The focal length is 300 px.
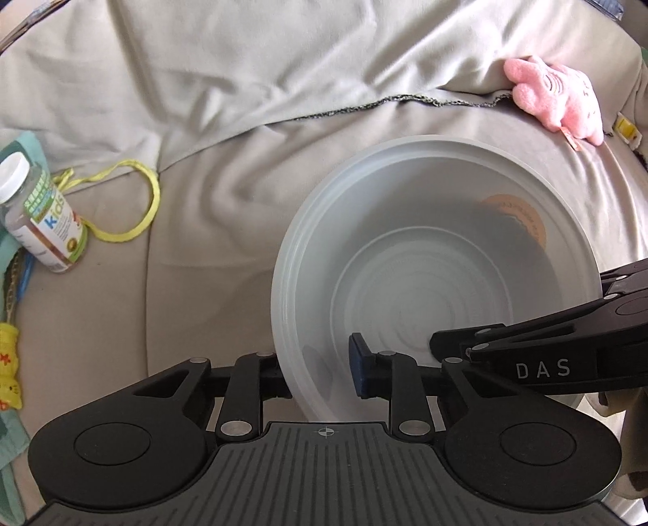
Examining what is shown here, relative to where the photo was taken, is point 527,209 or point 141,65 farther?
point 141,65

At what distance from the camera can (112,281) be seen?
0.945ft

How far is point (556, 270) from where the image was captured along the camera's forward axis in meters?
0.12

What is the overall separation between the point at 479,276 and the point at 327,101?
0.32 metres

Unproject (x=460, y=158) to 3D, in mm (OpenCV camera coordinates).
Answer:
(63, -50, 124)

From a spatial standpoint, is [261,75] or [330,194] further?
[261,75]

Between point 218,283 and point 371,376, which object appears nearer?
point 371,376

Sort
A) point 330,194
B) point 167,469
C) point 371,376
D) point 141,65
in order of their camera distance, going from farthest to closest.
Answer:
point 141,65, point 330,194, point 371,376, point 167,469

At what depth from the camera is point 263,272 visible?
0.28 m

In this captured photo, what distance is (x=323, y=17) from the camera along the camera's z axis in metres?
0.28

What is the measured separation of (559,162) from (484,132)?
136 mm

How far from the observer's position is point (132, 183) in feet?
1.16

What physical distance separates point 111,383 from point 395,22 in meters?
0.55

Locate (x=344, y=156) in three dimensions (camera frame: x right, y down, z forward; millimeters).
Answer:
(22, -123, 324)

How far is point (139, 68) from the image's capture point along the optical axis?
0.28m

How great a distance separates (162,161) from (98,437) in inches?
16.82

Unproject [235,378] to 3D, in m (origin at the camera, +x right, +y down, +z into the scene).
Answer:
(-0.026, 0.033, 0.082)

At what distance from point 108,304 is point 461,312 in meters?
0.34

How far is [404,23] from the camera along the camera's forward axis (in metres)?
0.30

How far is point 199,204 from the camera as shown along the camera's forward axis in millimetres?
321

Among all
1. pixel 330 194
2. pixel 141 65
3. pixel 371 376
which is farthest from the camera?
pixel 141 65

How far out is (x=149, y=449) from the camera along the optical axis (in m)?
0.05

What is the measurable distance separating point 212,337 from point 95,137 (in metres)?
0.37
